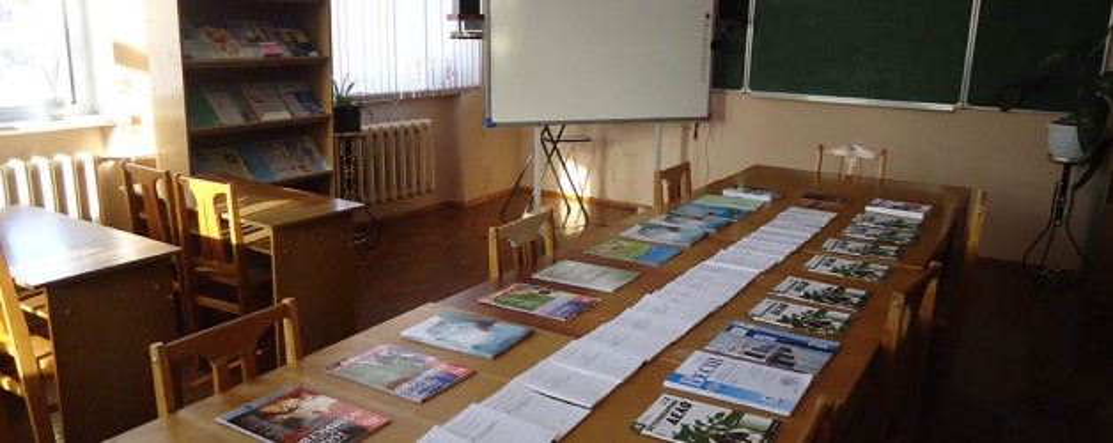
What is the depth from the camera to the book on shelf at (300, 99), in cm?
471.5
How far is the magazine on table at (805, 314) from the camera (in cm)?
210.2
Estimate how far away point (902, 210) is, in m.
3.346
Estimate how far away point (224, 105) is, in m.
4.367
